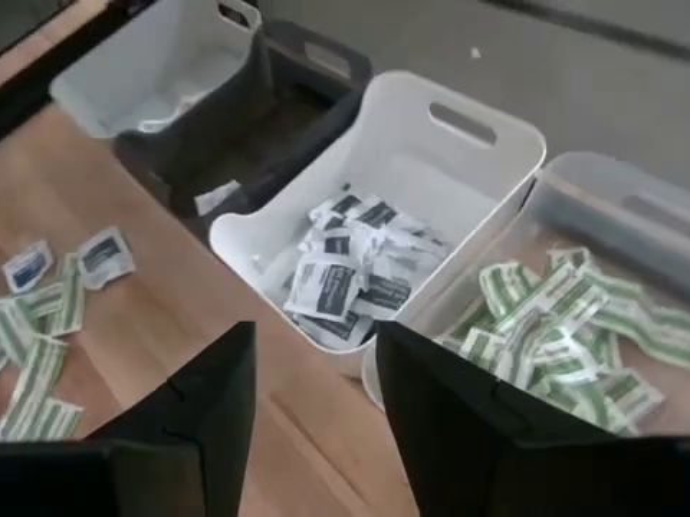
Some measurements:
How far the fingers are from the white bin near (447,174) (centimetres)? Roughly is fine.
31
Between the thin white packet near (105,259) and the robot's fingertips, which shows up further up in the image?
The thin white packet near (105,259)
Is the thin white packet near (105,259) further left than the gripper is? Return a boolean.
True
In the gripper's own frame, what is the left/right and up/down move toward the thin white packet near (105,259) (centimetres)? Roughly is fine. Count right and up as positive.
(-17, -10)
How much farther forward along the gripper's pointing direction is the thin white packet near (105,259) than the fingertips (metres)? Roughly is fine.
0.30
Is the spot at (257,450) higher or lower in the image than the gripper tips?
Lower
